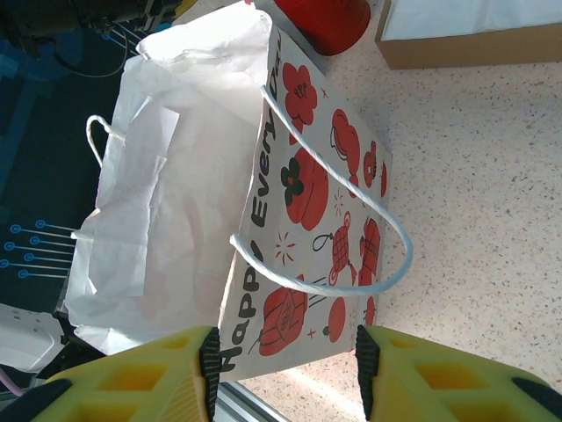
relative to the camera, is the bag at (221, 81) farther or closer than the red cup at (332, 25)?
closer

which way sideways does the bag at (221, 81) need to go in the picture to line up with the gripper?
right

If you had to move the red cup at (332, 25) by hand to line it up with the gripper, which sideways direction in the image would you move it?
left

